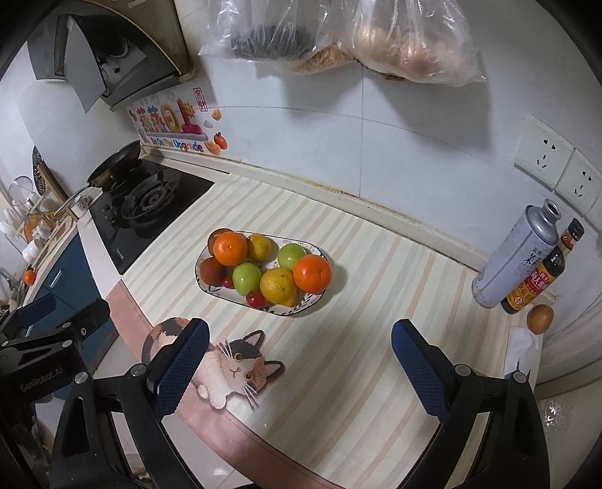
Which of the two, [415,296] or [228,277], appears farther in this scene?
[228,277]

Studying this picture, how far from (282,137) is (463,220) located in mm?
426

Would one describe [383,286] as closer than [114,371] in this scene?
Yes

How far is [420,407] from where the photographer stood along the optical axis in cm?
27.8

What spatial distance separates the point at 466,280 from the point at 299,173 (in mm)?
459

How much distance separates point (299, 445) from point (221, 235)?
386 mm

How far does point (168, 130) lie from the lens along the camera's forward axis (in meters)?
0.737

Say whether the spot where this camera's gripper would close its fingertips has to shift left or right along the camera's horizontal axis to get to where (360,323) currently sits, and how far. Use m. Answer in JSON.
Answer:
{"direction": "right", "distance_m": 0.105}

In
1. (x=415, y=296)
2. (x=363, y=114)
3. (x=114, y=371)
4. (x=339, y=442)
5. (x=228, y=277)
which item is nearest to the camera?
(x=339, y=442)

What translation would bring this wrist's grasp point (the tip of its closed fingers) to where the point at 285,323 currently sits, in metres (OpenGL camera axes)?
(-0.025, -0.084, -0.270)

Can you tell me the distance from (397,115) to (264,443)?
0.566 m

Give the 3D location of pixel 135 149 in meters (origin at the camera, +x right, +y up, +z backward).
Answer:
(-0.709, 0.459, -0.746)

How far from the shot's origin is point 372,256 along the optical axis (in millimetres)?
457

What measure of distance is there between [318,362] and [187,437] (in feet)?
3.716

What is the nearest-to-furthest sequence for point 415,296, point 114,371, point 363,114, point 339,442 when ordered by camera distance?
point 339,442, point 363,114, point 415,296, point 114,371

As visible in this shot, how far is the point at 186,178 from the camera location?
2.399ft

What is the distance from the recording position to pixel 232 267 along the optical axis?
0.448m

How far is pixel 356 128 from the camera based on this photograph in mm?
367

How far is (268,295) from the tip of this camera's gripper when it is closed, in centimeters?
25.1

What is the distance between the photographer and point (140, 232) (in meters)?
0.601

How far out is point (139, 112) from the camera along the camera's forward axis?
0.751 metres

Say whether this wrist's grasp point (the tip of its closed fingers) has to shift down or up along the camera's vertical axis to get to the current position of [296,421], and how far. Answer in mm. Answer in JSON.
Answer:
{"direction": "down", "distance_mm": 223}

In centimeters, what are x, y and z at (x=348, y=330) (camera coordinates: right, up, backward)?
(8.4, -12.8, -37.8)

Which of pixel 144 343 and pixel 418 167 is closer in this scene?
pixel 418 167

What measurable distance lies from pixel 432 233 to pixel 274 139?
1.359 feet

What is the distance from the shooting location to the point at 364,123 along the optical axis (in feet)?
1.143

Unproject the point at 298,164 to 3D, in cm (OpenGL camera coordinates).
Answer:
(-0.2, 22.0, -52.9)
